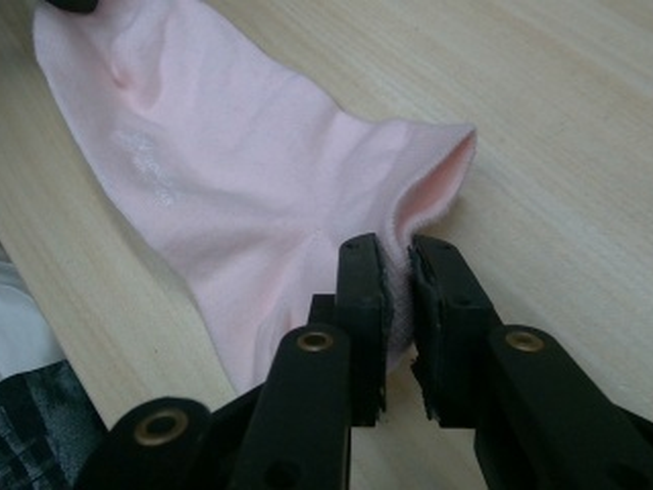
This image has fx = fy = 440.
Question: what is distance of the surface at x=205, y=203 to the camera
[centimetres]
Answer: 12

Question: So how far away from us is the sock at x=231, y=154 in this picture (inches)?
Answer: 6

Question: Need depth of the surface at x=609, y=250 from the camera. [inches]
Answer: 5

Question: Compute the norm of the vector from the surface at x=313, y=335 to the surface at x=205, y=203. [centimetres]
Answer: 7

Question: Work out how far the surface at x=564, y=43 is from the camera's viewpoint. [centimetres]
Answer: 15

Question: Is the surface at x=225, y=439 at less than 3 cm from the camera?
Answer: Nope

